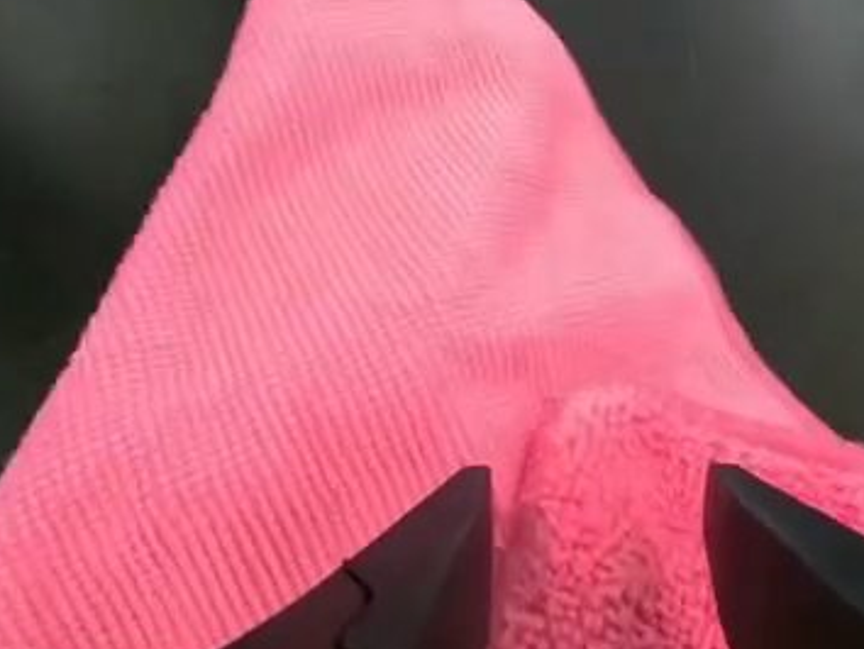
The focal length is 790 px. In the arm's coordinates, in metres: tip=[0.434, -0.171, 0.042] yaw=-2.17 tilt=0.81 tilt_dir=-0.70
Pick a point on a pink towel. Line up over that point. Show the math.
Pink towel: at (604, 535)
Going straight down, the gripper lands at: (595, 522)
Gap right in the picture ≈ 0.001 m
Gap up in the picture ≈ -0.002 m
Picture right, in the arm's axes = (cos(yaw), sin(yaw)) = (cos(-2.17), sin(-2.17)) = (-0.564, -0.826)
Picture up, in the arm's axes = (-sin(yaw), cos(yaw)) = (0.826, -0.564)
Move = gap right × picture right + gap up × picture up = 0.001 × (-0.564, -0.826) + (-0.002) × (0.826, -0.564) = (-0.002, 0.000) m
New position = tip + move = (0.434, -0.171) + (-0.002, 0.000) = (0.432, -0.171) m
Distance to move = √((-0.002)² + 0.000²) = 0.002 m
Lined up before moving (within 0.02 m)? 0.002 < 0.02, so yes
